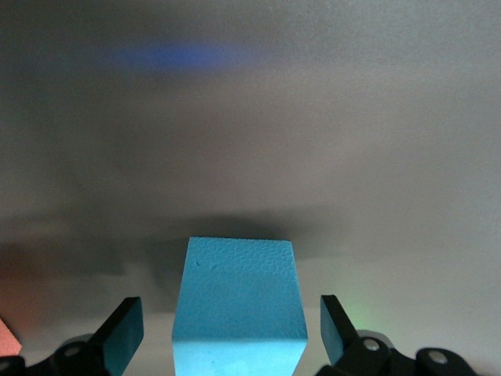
Give the lateral move that would center the gripper on the light blue block at (240, 325). Answer in cm. Reply in plain English. -> I'd say 0.6 centimetres to the right.
